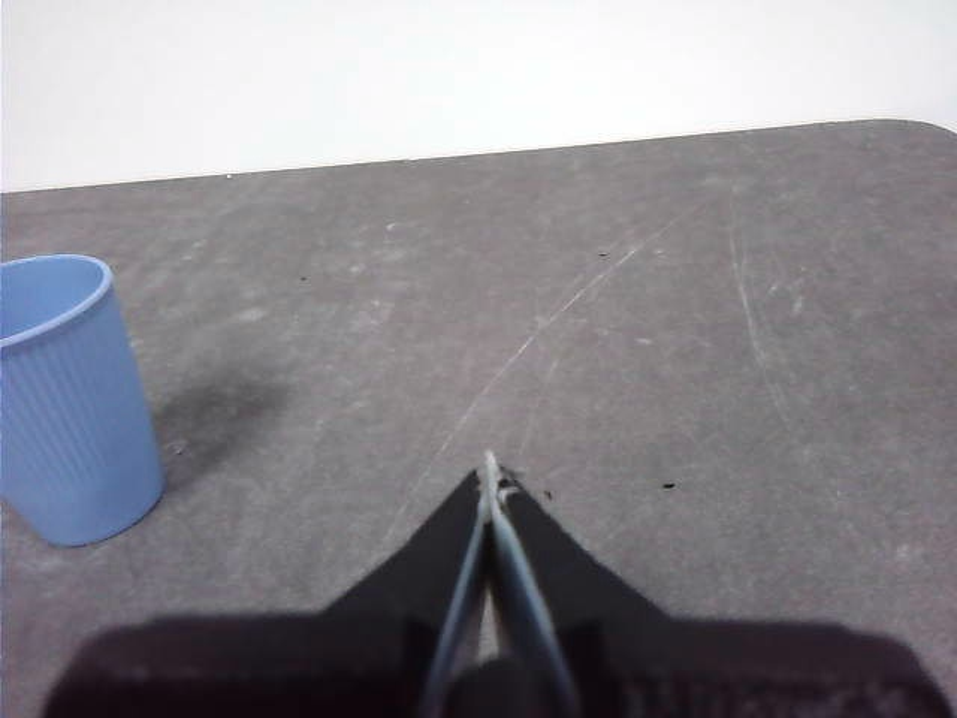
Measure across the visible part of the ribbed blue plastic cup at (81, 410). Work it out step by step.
Physical span ≈ 12.0 cm
Opposite edges: (81, 256), (81, 543)
Apparent span = 543 - 256 = 287 px
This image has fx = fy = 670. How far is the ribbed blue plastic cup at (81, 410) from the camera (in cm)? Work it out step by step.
Distance = focal length · physical span / apparent span = 670 · 12.0 / 287 = 28.0 cm
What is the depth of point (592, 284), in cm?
45.1
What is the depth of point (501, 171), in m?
0.67
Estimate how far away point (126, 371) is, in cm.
27.7
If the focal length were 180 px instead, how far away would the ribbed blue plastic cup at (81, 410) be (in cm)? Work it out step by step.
Distance = focal length · physical span / apparent span = 180 · 12.0 / 287 = 7.5 cm
